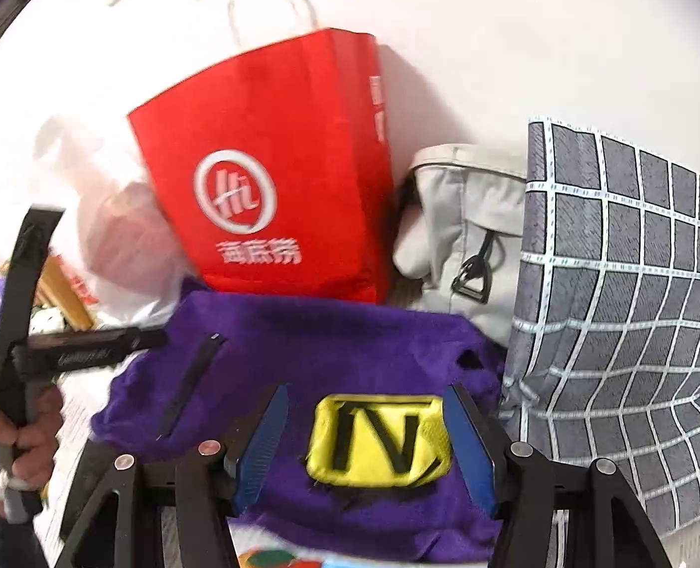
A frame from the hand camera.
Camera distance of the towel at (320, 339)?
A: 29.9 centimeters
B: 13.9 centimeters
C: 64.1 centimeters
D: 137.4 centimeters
A
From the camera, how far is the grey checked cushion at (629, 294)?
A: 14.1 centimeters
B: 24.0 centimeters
A
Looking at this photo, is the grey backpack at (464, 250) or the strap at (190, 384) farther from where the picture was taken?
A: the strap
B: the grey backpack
A
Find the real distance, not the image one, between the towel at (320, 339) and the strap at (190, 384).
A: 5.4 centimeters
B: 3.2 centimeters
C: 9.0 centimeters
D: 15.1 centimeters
D
